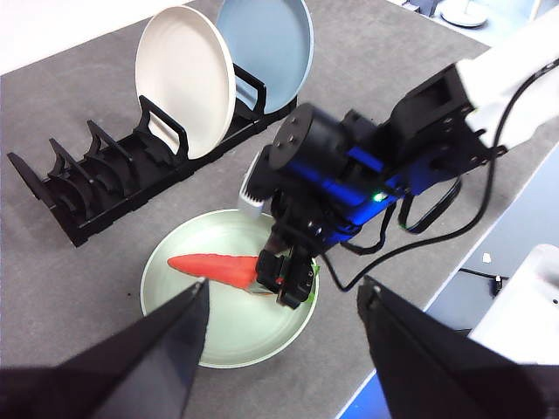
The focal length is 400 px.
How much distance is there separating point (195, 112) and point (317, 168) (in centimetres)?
32.7

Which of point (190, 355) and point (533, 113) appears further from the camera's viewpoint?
point (533, 113)

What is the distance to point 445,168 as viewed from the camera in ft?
0.981

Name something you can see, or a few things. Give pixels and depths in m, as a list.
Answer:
- black rack [106, 179]: 0.549 m

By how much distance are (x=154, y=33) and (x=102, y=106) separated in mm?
186

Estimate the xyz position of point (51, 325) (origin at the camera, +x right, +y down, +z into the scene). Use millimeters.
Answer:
(-261, 128, 444)

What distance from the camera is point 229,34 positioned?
64.5cm

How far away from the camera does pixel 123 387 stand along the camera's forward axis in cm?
7.6

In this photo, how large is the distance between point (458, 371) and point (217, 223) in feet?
1.501

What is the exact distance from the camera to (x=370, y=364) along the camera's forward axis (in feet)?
1.411

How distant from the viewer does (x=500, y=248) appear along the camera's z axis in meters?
1.450

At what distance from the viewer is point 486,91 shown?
261mm

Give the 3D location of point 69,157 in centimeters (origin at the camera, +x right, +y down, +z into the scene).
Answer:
(-27.1, -6.6, 50.0)

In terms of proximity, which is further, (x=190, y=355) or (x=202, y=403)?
(x=202, y=403)

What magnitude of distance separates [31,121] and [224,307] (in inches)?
18.28

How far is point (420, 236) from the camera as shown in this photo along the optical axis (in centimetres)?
53.5

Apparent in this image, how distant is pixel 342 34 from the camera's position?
2.786 feet

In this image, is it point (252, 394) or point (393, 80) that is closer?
point (252, 394)
